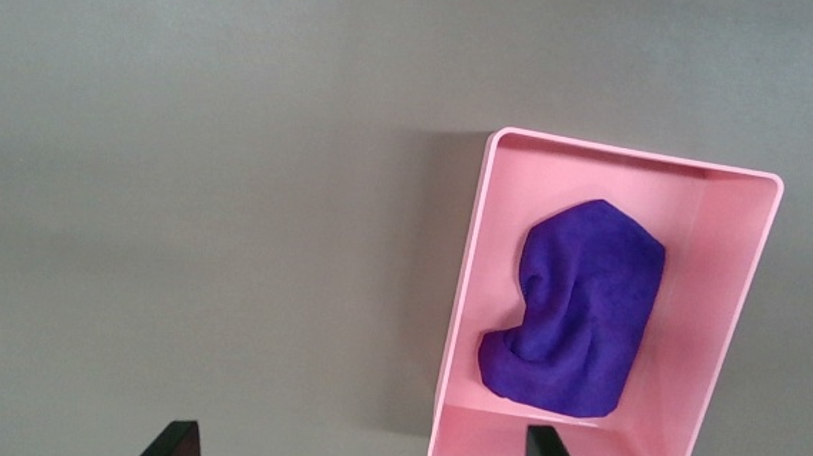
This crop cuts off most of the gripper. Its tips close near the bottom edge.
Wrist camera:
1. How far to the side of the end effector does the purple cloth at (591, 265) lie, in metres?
Right 0.202 metres.
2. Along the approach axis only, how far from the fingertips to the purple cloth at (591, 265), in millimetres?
393 millimetres.
